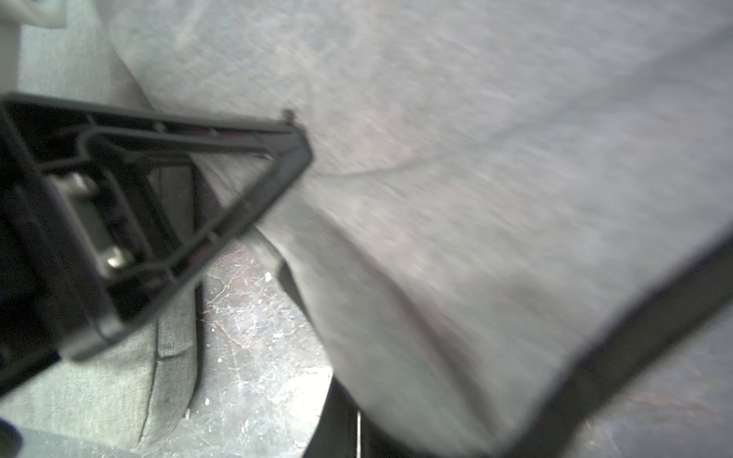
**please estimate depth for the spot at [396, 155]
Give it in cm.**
8.7 centimeters

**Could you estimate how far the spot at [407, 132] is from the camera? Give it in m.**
0.086 meters

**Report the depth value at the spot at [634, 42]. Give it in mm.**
71 millimeters

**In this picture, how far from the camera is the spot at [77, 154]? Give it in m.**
0.075 meters

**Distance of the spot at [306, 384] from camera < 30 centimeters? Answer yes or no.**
yes

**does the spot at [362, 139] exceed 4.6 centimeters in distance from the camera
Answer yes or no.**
yes

